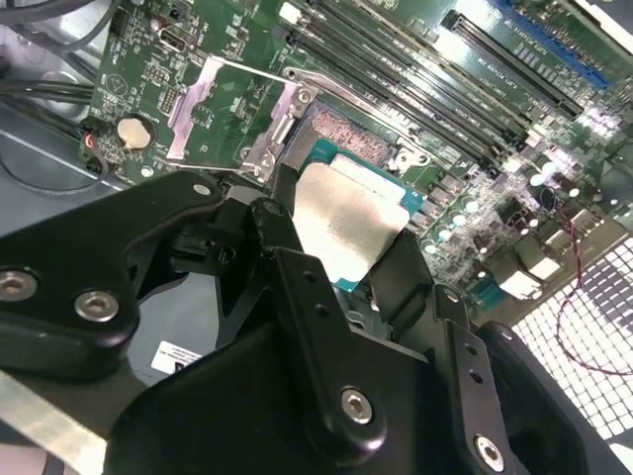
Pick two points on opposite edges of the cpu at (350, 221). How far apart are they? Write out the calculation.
Physical size ≈ 4.2 cm
Edges: (297, 185), (388, 246)
Size in pixels = sqrt((388 - 297)^2 + (246 - 185)^2) = 110 px
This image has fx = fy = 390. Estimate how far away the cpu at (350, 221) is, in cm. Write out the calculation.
Depth = focal length * physical size / size in pixels = 390 * 4.2 / 110 = 14.9 cm
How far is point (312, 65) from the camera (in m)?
0.217
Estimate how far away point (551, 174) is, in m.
0.240
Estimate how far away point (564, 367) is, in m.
0.225
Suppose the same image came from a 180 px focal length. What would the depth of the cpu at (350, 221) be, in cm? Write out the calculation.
Depth = focal length * physical size / size in pixels = 180 * 4.2 / 110 = 6.9 cm
